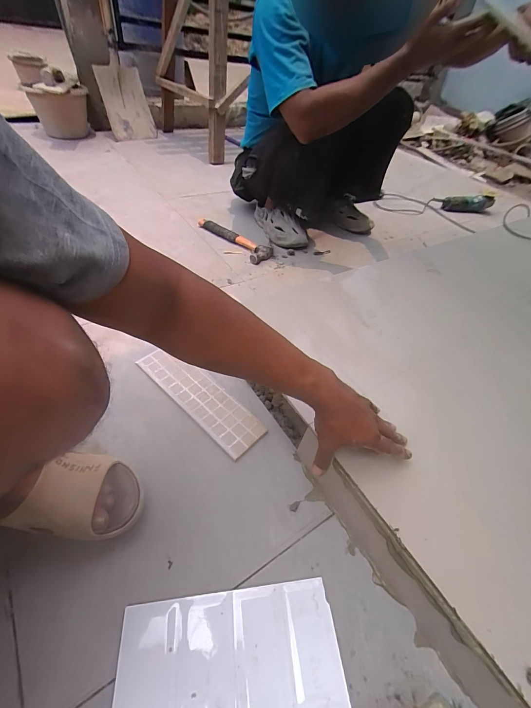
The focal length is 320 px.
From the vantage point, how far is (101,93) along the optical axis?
54.18 inches

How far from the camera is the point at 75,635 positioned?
1.203 feet

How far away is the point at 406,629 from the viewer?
0.40m

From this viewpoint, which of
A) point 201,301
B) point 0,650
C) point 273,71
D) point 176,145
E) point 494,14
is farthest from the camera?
point 176,145

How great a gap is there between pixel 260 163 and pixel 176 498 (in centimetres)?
94.8

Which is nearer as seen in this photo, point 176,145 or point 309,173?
point 309,173

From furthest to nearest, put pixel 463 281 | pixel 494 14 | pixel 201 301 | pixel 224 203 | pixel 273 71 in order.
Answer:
pixel 224 203
pixel 463 281
pixel 273 71
pixel 494 14
pixel 201 301

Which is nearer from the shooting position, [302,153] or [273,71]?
[273,71]

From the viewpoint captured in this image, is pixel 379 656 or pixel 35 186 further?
pixel 379 656

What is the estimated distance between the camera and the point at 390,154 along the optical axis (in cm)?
98.0

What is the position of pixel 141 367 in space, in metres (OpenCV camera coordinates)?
(-0.248, 0.028, 0.631)

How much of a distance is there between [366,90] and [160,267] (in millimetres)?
725

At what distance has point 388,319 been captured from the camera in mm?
678

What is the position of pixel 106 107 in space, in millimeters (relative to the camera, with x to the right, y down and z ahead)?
(-723, -1126, 1445)

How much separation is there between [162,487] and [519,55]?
1.02 m

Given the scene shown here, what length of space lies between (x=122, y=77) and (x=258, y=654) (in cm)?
201.8

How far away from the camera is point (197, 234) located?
105.1 cm

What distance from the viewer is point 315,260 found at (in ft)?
3.30

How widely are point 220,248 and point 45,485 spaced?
79.7 cm

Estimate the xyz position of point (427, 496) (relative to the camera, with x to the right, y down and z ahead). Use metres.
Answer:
(0.226, 0.199, 0.441)

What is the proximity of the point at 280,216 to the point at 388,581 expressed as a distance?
0.98m

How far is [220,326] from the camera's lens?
309mm

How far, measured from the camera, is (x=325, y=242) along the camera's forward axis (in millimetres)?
1094
